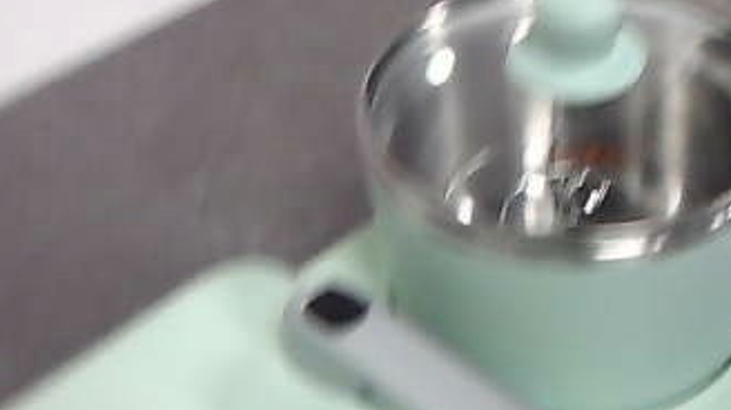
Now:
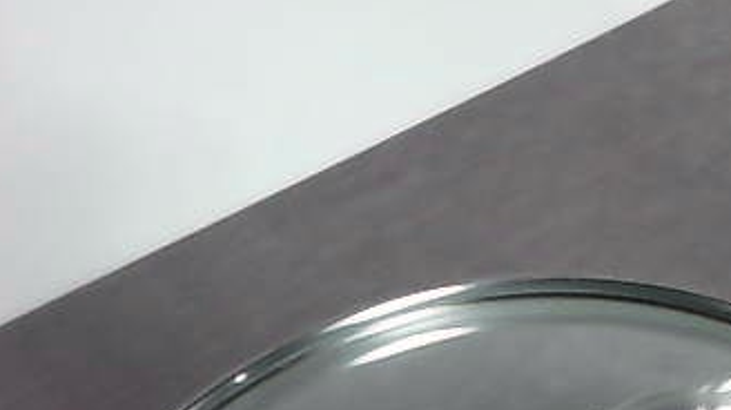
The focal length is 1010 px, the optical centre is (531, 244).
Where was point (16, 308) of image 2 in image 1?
out of view
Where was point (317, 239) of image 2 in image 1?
[195, 52]
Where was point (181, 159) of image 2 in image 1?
out of view
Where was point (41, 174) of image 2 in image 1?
out of view
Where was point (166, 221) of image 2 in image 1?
[53, 46]
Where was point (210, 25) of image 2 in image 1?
out of view
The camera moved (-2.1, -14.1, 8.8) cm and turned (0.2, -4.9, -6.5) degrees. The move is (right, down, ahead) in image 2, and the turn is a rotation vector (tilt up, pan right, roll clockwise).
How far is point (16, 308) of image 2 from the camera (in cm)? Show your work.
In image 1: out of view, so can't triangulate
Depth ≈ 55.1 cm
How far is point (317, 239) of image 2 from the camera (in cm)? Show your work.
In image 1: (195, 52)
Lens distortion: small
Corrected for the turn = (195, 52) rotated by (-0.2, 4.9, 6.5) degrees = (311, 29)
Disparity in y = 29 − 239 = -210 px
Pixels from centre = 29 − 244 = -215 px
Depth = (focal length × move down − pixels from centre × move ahead) ÷ disparity = (1010 × (-14.1) − (-215) × 8.8) ÷ (-210) = (-14241 − (-1892)) ÷ (-210) = -12349 ÷ (-210) = 58.8 cm
